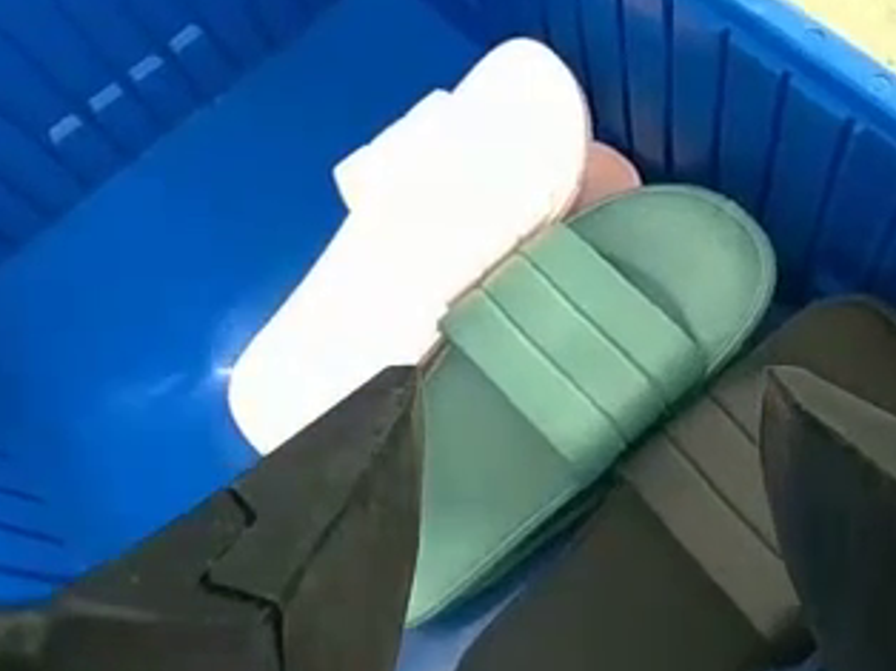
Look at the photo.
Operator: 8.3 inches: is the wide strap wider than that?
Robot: No
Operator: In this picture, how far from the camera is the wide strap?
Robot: 15.2 inches
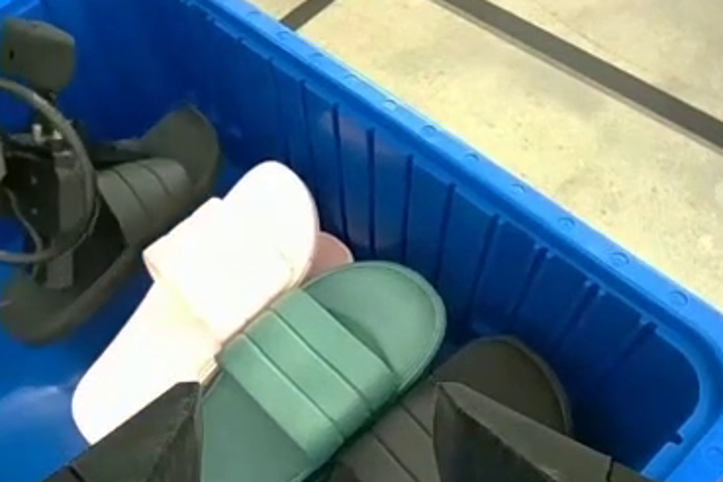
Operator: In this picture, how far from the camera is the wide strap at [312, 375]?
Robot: 15.3 inches
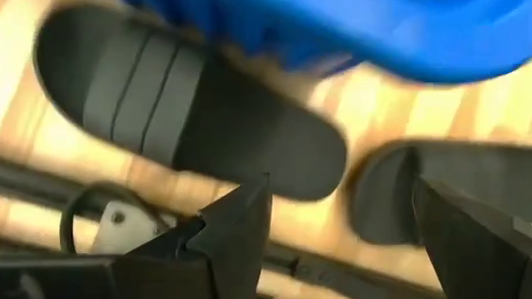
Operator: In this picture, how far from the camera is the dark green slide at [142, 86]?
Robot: 8.5 inches
